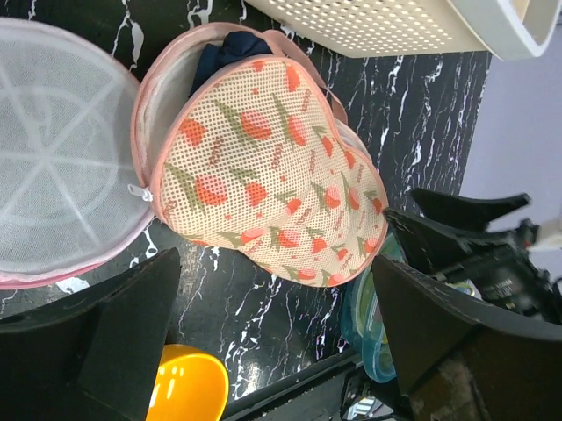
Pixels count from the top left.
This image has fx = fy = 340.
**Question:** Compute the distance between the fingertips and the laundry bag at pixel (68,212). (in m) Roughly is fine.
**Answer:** 0.17

